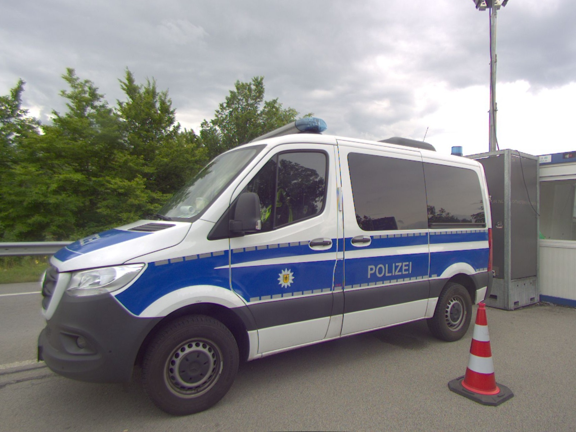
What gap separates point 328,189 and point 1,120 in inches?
686

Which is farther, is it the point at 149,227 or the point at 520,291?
the point at 520,291

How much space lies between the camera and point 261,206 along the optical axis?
476cm

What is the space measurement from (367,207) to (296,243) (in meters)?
0.85

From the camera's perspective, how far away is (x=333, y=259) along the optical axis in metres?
3.36

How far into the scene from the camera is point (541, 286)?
6571 mm

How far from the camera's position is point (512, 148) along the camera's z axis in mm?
6006

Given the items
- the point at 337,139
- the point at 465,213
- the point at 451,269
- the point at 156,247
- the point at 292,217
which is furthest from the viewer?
the point at 465,213

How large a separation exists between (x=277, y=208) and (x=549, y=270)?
5544mm

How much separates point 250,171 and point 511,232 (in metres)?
4.72

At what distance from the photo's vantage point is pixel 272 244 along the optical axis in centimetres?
305

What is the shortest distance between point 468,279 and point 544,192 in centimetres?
756

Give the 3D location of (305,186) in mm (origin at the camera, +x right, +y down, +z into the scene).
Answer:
(175, -292, 3607)

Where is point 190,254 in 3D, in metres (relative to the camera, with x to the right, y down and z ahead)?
(-0.73, 0.28, 2.70)

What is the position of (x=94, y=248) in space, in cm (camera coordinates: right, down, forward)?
(-139, 23, 264)

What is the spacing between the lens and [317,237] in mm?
3295

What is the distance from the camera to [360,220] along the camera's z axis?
3.47 meters

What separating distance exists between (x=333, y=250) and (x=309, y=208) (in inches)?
18.7

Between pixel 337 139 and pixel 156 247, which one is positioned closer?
pixel 156 247

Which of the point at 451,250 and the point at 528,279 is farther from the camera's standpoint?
the point at 528,279

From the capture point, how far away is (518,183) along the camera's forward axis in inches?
245

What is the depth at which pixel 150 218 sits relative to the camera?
9.81 ft

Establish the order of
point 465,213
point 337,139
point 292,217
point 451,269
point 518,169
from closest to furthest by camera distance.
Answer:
point 337,139
point 292,217
point 451,269
point 465,213
point 518,169
